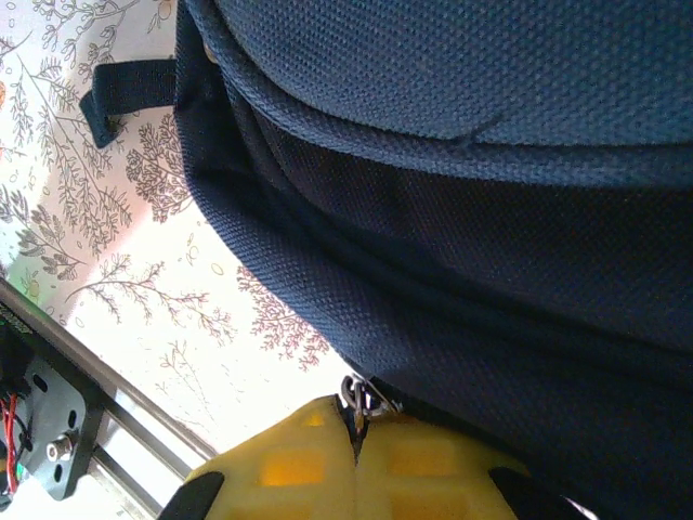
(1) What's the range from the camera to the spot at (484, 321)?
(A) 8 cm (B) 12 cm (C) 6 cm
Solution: A
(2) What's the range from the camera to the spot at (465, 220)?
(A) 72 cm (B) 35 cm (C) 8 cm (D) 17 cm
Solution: C
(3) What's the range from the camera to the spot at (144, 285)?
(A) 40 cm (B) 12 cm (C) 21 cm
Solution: C
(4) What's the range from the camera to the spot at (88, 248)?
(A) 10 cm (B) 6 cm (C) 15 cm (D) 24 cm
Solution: D
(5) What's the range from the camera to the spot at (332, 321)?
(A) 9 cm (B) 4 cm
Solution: A
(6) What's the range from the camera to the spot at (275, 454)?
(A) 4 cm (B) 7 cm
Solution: B
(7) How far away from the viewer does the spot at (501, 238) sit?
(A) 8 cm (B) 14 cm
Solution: A
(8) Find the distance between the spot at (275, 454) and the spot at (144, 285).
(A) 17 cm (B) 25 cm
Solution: A
